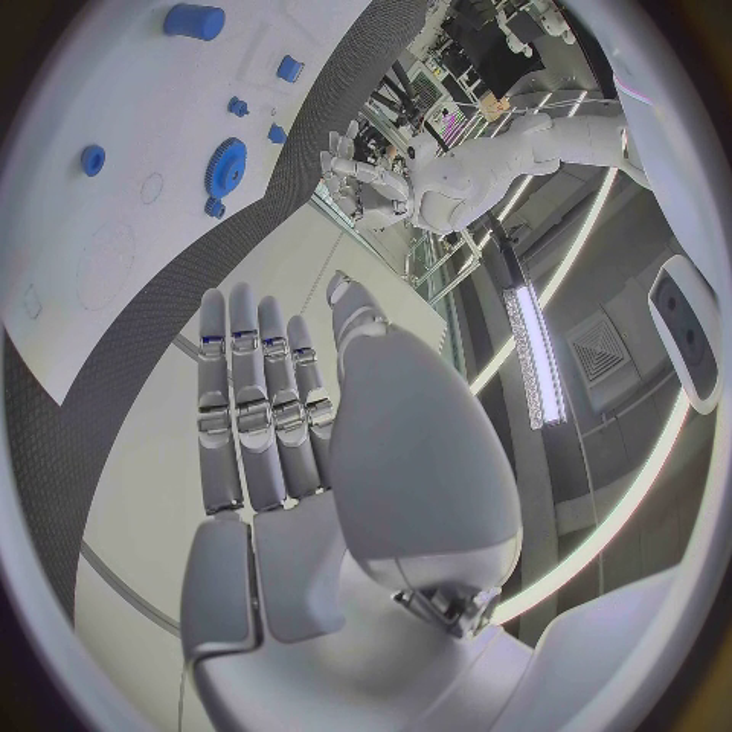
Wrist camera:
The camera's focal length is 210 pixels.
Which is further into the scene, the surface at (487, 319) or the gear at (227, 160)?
The surface at (487, 319)
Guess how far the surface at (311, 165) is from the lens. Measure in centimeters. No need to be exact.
Around 46 cm
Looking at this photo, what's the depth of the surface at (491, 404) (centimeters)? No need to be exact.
Around 220 cm
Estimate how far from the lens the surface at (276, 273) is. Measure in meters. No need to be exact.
Around 1.16 m
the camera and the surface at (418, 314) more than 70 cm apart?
Yes
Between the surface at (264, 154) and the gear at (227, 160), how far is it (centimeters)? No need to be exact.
Around 11 cm
